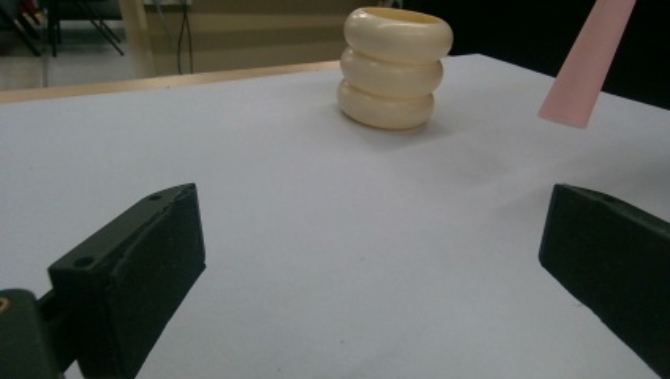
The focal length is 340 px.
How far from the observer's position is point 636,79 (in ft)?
2.009

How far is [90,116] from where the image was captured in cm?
30.7

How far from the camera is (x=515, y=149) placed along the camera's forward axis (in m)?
0.342

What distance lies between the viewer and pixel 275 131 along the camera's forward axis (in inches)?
12.56

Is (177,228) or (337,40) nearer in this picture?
(177,228)

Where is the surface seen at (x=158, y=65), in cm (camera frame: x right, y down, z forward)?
(-73.0, -51.5, 141.0)

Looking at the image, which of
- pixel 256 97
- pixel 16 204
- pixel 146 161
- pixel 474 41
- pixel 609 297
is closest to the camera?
pixel 609 297

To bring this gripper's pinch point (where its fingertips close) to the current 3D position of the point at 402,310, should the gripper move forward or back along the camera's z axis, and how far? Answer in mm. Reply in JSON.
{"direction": "forward", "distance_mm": 60}

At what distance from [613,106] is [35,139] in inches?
26.69

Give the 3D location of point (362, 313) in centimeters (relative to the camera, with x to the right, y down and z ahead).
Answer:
(1.3, 6.1, 16.8)

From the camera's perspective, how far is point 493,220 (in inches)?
9.48

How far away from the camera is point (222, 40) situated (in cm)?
146.0

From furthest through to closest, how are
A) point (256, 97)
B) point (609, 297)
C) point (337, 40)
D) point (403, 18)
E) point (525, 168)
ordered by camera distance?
1. point (337, 40)
2. point (256, 97)
3. point (403, 18)
4. point (525, 168)
5. point (609, 297)

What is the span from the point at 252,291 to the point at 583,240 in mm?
141

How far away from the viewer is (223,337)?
5.94 inches

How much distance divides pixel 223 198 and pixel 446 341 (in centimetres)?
16.0

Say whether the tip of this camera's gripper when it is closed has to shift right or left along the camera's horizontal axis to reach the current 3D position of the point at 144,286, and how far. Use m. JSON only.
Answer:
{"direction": "left", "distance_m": 0.047}

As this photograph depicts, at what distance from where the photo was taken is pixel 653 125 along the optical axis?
1.441ft

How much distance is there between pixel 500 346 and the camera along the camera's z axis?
160mm

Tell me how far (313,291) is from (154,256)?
0.382ft

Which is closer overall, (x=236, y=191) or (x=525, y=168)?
(x=236, y=191)

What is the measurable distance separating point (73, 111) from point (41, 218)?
161mm

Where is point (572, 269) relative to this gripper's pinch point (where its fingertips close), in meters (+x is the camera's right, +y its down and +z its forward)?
(0.049, 0.018, -0.027)

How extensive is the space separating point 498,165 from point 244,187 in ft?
0.732

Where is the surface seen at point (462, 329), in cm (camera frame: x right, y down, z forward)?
(6.2, 6.8, 16.6)

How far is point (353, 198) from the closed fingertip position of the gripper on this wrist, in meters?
0.135
